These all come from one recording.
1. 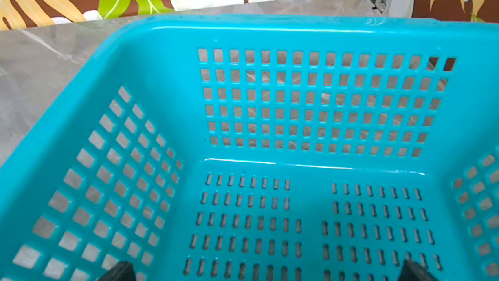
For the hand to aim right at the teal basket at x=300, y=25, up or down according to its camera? up
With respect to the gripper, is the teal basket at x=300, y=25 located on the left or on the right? right
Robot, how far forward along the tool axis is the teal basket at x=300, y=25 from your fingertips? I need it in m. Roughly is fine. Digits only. 0.11
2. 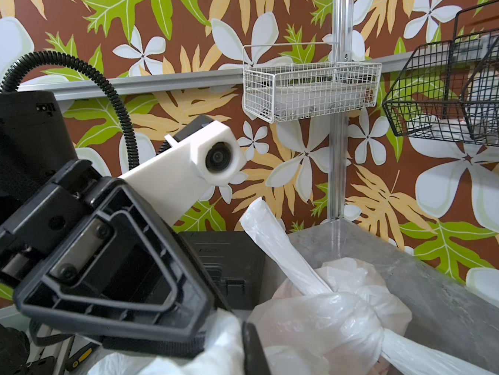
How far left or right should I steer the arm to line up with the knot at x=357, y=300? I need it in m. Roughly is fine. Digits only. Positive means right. 0.12
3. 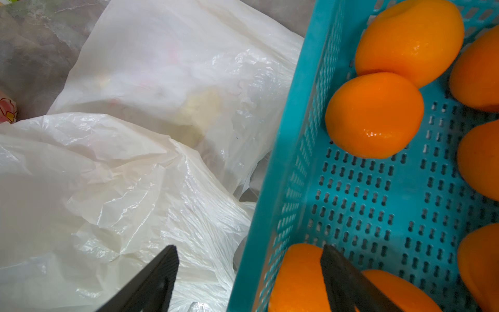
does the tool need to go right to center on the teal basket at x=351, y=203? yes
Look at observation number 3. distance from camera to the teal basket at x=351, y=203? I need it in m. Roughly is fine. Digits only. 0.18
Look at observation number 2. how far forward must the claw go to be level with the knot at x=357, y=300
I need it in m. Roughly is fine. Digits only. 0.12
